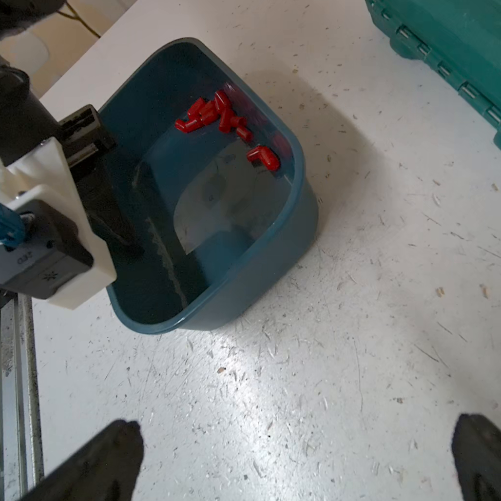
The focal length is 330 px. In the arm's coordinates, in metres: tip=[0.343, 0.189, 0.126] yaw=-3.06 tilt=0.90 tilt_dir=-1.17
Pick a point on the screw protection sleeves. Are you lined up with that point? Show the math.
Screw protection sleeves: pixel (227, 119)
Spot straight below the gripper: (364, 416)
Gap right in the picture ≈ -0.108 m
Gap up in the picture ≈ 0.238 m
Picture right, in the arm's axes = (cos(yaw), sin(yaw)) = (cos(-3.06), sin(-3.06)) = (-0.997, -0.082)
Picture up, in the arm's axes = (-sin(yaw), cos(yaw)) = (0.082, -0.997)
Move = gap right × picture right + gap up × picture up = -0.108 × (-0.997, -0.082) + 0.238 × (0.082, -0.997) = (0.127, -0.228) m
Target = tip + move = (0.343, 0.189) + (0.127, -0.228) = (0.470, -0.039) m
Distance to move = √(0.127² + (-0.228)²) = 0.261 m
Lined up (within 0.02 m)? 0.261 ≥ 0.02, so no
